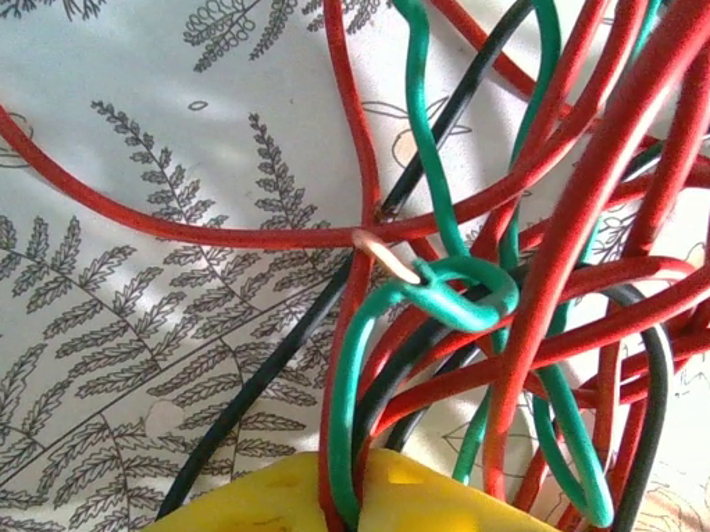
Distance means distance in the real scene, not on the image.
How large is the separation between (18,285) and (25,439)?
0.027 m

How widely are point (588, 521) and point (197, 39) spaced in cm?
10.9

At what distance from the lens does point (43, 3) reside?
97mm

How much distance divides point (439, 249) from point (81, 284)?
0.065 metres

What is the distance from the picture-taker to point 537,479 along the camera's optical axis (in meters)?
0.101

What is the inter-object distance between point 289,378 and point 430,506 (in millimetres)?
37

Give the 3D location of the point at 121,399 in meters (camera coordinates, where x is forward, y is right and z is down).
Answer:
(0.094, -0.042, 0.024)

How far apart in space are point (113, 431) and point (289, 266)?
4.3cm

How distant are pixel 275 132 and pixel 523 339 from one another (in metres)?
0.059

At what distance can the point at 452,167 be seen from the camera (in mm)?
104

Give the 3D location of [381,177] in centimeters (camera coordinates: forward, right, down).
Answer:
(10.2, 0.5, -1.7)

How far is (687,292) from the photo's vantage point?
0.073 meters

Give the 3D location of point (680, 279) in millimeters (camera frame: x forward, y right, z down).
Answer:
(76, 45, 2)

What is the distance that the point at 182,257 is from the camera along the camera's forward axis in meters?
0.097

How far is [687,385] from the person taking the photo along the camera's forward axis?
10.7 cm

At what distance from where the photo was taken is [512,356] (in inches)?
2.70

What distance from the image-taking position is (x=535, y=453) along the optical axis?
10.2 cm

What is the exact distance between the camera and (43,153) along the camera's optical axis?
0.095 m

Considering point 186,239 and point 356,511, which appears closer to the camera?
point 356,511

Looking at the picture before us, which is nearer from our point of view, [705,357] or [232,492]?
[232,492]

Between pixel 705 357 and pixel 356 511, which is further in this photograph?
pixel 705 357
